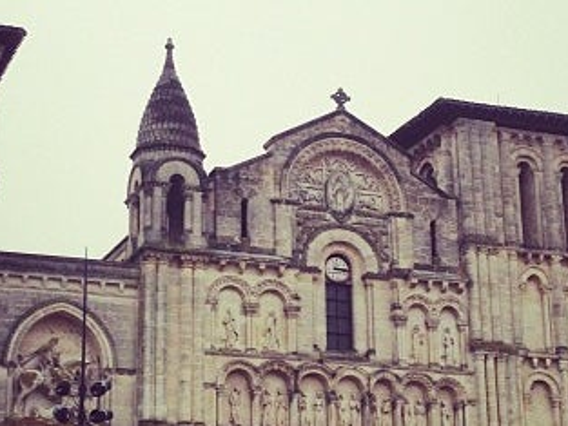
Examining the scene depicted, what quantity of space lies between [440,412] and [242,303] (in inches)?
261

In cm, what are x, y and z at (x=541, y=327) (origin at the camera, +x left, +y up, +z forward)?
(-779, -346, 4499)

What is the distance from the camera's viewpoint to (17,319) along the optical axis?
3917cm

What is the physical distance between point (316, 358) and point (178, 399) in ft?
14.4

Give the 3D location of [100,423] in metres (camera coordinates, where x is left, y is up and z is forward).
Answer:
(4.43, -5.09, 36.01)

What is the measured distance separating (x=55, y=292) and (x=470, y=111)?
14.3 meters

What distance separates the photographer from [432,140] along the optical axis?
4709 centimetres

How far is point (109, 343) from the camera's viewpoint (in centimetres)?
4004

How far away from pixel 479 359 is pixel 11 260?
13.9 meters

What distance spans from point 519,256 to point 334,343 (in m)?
6.68

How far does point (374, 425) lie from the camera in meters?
42.0

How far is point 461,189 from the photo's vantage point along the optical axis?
45271mm

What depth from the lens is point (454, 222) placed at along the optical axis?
148ft

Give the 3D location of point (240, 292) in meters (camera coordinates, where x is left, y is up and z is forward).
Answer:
(1.22, -2.24, 41.81)

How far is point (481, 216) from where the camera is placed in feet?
148

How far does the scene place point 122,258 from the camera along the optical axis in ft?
148

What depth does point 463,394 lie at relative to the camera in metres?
43.2

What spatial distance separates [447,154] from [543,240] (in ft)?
13.0
